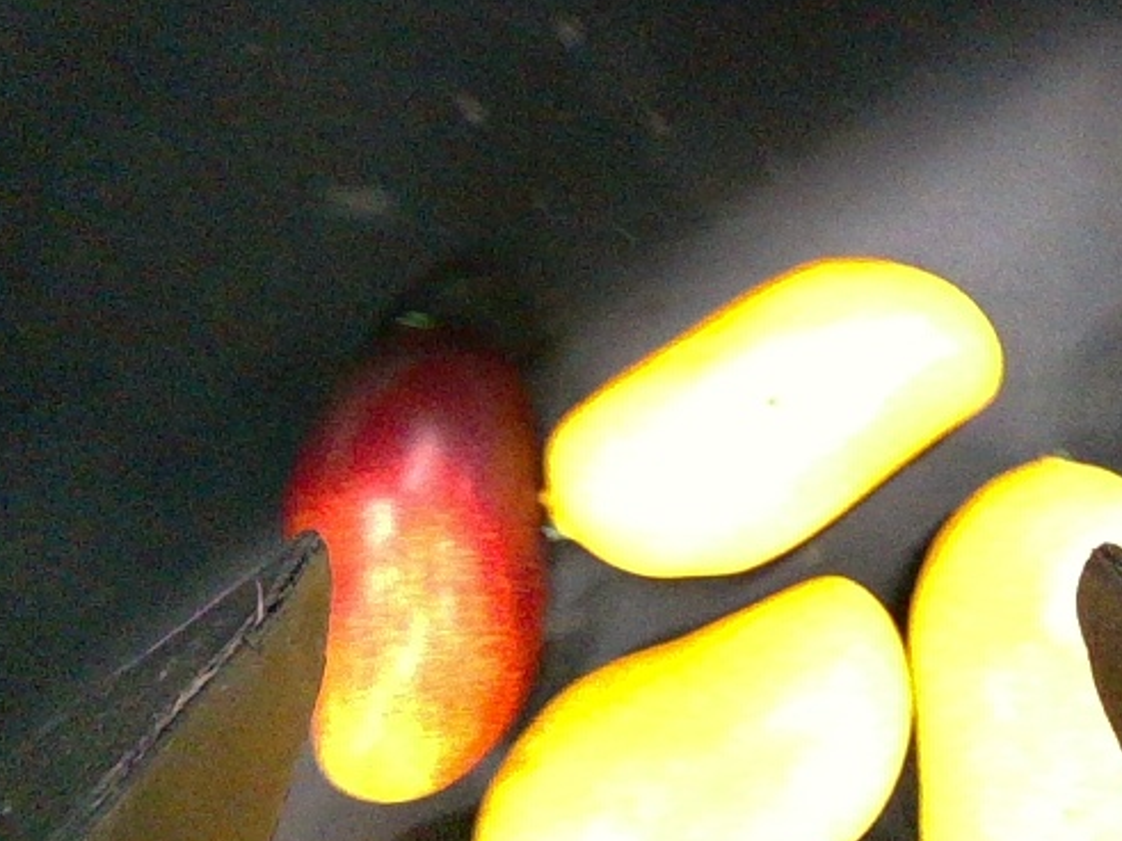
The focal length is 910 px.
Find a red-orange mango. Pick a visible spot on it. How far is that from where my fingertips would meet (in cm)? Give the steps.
Where the fingertips would meet: pixel (700, 571), depth ≈ 10.0 cm
Red-orange mango: pixel (423, 586), depth ≈ 21.1 cm
Forward = object depth - fingertip depth = 21.1 - 10.0 = 11.1 cm
Right of the fingertips ≈ -5.5 cm
Down from the fingertips ≈ 2.8 cm
Distance = √(forward² + right² + down²) = √(11.1² + (-5.5)² + 2.8²) = 12.7 cm
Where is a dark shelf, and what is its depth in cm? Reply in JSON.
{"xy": [238, 85], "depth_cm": 28.2}
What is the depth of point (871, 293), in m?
0.23
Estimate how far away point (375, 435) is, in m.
0.22
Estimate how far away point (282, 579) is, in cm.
8.8
